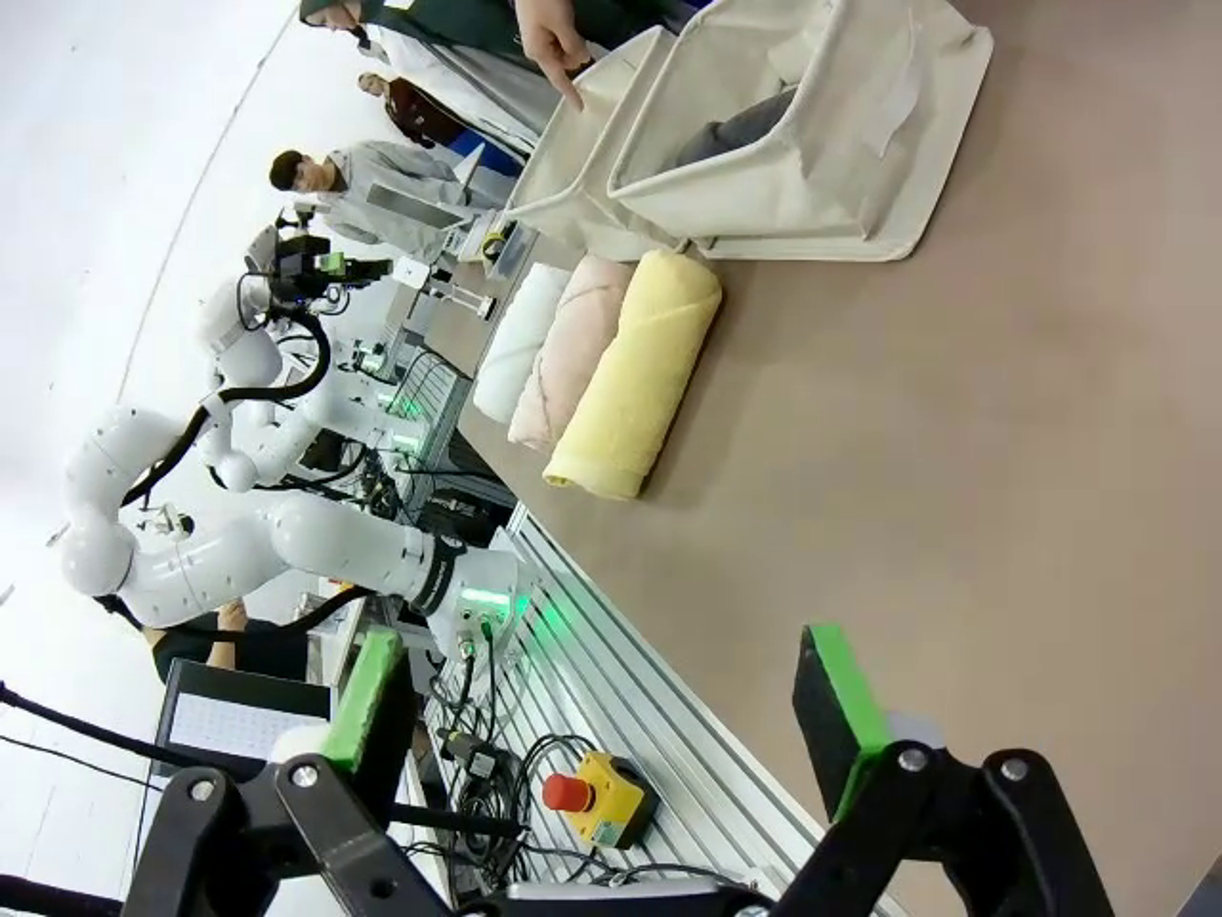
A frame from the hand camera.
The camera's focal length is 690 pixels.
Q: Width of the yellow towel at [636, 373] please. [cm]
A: About 7.7 centimeters across.
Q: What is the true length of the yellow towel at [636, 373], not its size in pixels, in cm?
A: I'd say 21.0 centimeters.
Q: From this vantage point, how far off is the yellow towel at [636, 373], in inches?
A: Looks like 21.9 inches.
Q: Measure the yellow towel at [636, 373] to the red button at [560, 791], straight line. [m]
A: 0.406 meters
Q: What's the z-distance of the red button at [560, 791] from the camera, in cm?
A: Approximately 63.0 centimeters.
